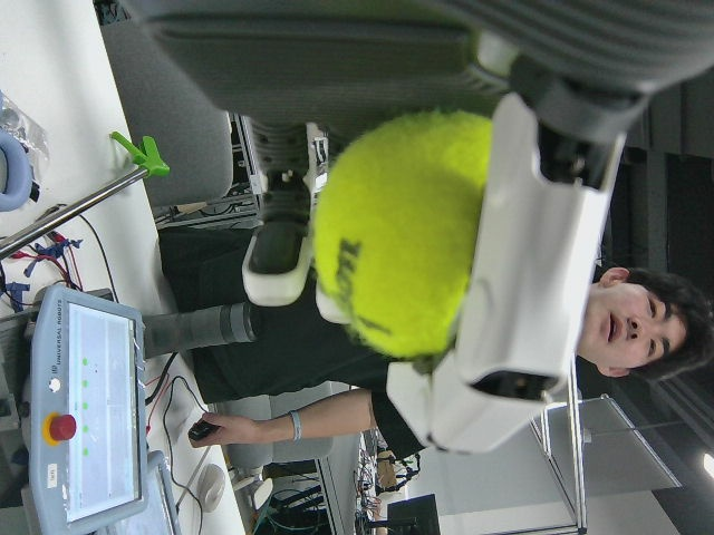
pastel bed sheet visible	No
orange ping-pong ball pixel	Not visible
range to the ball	4 in
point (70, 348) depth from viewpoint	27 in
